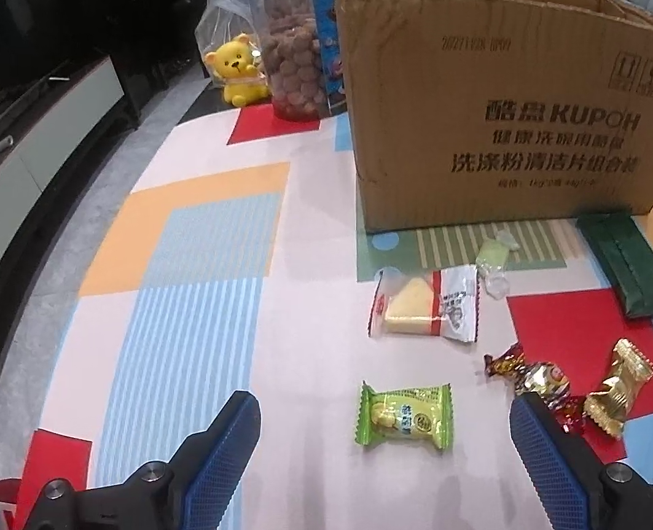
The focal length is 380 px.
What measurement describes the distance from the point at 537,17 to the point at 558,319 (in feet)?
0.530

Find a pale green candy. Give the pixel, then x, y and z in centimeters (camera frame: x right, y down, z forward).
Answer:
[492,252], at (9.7, -0.8, 20.6)

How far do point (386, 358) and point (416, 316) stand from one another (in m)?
0.027

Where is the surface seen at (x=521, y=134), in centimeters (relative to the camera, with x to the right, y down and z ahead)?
(10.2, -7.4, 17.7)

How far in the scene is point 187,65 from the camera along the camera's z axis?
79.97 inches

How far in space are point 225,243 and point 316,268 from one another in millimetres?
76

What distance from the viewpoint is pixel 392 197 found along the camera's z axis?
0.218 metres

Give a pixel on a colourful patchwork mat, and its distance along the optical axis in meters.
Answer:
(191, 245), 0.273 meters

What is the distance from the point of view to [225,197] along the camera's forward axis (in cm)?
30.4

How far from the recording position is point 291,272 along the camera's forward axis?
238 millimetres

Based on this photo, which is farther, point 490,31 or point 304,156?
point 304,156

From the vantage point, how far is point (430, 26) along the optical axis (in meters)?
0.136

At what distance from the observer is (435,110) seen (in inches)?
6.70

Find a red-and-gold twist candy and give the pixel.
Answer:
[535,379]

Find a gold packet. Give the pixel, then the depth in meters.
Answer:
(619, 387), 0.135 meters

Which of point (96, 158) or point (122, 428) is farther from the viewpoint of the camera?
point (96, 158)

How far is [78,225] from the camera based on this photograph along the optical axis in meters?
1.109

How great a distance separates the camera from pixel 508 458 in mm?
142

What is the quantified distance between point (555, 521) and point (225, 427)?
0.293ft

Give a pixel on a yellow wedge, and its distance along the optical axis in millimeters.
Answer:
(424, 304), 192 millimeters

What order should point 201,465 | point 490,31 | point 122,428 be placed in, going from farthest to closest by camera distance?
point 122,428 > point 490,31 > point 201,465

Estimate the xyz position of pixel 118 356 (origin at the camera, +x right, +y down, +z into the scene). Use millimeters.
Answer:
(-141, 57, 220)

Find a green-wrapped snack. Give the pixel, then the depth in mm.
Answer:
(403,417), 153 mm
